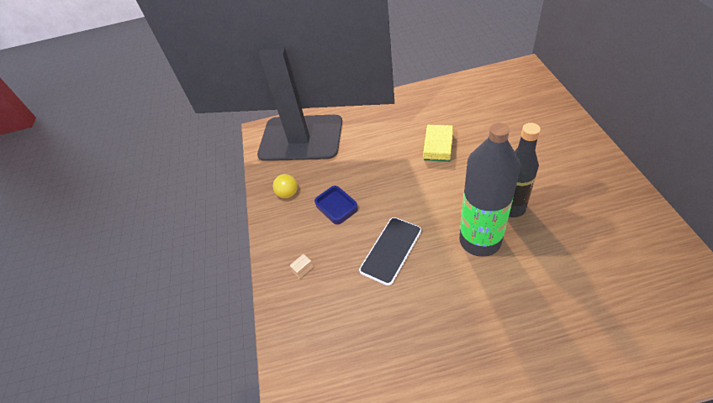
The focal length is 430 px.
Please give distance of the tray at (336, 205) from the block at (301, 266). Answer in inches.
Roughly 7.4 inches.

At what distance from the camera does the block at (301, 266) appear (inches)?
Roughly 35.5 inches.

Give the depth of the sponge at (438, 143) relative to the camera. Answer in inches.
Roughly 42.2 inches.

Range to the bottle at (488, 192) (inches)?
Roughly 28.9 inches.

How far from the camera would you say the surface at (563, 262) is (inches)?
Roughly 33.9 inches.

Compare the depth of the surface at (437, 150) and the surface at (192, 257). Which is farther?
The surface at (192, 257).

